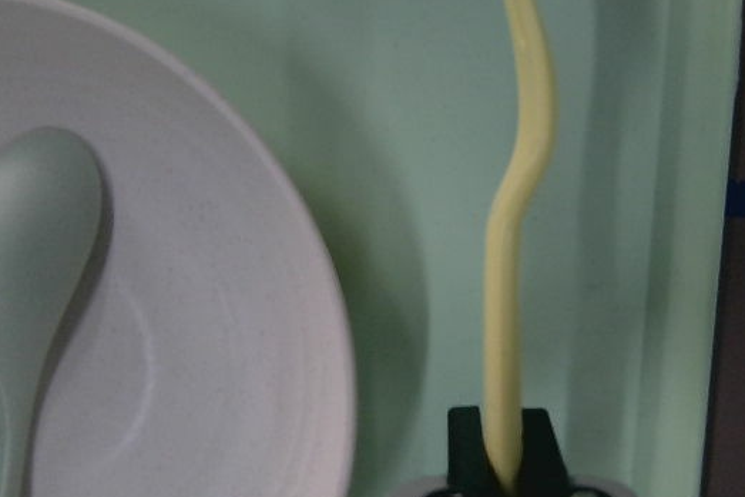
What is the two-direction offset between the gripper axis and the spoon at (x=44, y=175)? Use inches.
4.7 in left / 2.6 in up
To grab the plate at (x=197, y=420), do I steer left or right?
Left
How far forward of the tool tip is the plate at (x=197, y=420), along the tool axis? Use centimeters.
2.6 cm
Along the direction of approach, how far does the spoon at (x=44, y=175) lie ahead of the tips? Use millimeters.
21 mm
